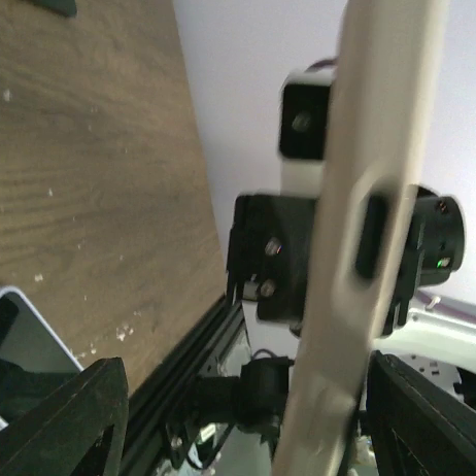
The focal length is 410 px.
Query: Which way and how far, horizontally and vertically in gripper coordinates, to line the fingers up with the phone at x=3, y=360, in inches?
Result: Shift 6.6 inches left and 4.9 inches down.
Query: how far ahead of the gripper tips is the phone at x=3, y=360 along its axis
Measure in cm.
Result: Something like 14.1 centimeters.
